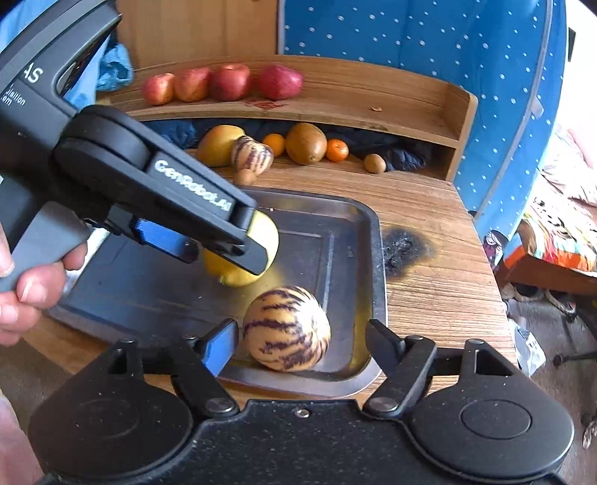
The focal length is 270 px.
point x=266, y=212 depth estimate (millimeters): 292
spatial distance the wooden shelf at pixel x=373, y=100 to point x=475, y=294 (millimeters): 345
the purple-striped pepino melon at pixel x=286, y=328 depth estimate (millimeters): 140
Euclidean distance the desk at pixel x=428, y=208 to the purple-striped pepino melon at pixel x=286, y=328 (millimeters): 259
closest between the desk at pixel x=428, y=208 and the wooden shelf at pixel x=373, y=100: desk
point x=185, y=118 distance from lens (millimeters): 370
